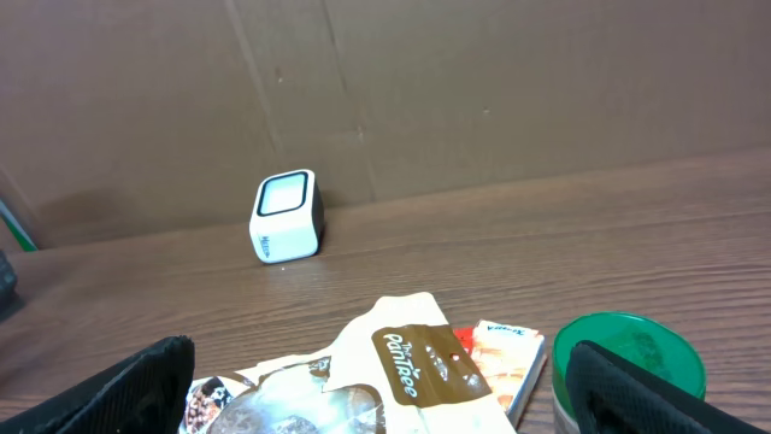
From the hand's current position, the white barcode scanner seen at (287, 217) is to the left.
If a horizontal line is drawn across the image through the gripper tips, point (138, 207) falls above it.
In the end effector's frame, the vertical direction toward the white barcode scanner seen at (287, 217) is down.
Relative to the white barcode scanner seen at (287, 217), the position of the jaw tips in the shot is lower.
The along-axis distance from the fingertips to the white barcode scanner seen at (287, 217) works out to 0.392m.
